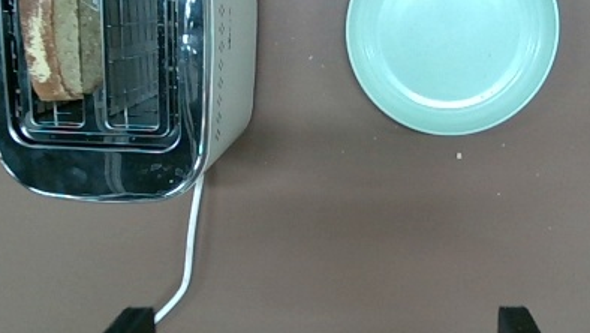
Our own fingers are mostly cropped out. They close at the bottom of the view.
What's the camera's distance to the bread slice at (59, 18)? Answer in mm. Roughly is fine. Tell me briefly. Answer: About 352 mm from the camera.
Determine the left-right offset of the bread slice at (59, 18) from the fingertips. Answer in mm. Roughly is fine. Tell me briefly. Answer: Roughly 177 mm left for the bread slice at (59, 18).
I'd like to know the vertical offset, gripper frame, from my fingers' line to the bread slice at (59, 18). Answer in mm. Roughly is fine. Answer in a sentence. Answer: Moving 94 mm up aligns it.
